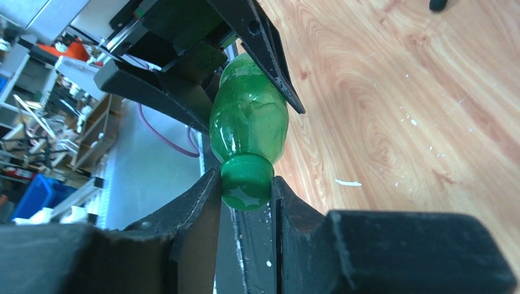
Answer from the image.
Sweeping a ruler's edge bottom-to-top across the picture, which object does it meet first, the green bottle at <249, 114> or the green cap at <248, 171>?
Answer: the green cap
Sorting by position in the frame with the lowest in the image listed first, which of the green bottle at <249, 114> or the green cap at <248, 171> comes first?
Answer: the green cap
